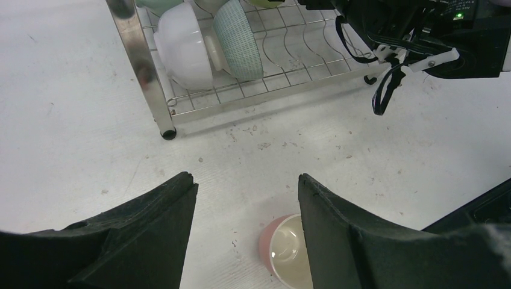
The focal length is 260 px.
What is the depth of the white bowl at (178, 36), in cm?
31.8
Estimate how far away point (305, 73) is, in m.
0.471
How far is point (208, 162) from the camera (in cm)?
39.3
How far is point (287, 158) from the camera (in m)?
0.417
